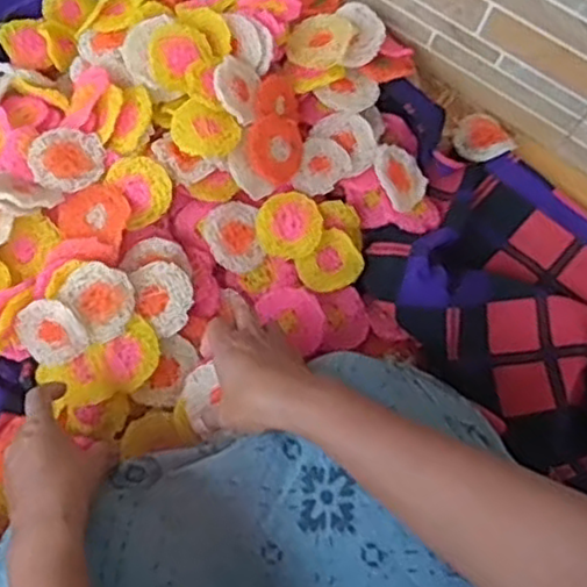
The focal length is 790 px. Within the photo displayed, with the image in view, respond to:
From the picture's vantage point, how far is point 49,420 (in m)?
0.579

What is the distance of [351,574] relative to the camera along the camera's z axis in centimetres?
55.8

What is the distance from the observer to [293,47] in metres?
0.784

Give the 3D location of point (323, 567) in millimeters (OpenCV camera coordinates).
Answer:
(17, 183, 570)

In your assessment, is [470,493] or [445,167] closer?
[470,493]

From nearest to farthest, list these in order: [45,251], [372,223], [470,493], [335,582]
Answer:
[470,493] < [335,582] < [45,251] < [372,223]

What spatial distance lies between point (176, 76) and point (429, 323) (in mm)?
320

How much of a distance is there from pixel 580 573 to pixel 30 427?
359 mm

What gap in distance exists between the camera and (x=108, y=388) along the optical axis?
2.230 feet

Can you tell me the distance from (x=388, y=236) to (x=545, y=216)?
0.510ft

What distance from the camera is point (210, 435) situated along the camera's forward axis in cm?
64.6

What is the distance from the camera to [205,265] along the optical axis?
73.2 cm

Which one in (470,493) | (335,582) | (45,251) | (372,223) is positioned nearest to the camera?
(470,493)

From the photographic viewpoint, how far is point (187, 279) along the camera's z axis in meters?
0.697

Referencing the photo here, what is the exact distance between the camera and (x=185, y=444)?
2.142 feet

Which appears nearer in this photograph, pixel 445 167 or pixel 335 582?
pixel 335 582

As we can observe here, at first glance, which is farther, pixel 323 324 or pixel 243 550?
pixel 323 324

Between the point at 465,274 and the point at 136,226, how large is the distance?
11.86 inches

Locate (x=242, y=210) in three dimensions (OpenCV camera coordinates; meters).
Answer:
(-0.050, -0.079, 0.746)

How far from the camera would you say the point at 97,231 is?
2.274ft

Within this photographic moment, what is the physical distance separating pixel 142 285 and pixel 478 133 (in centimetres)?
38.0

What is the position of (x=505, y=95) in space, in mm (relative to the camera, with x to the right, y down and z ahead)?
(209, -200, 809)

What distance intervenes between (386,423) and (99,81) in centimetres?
42.4
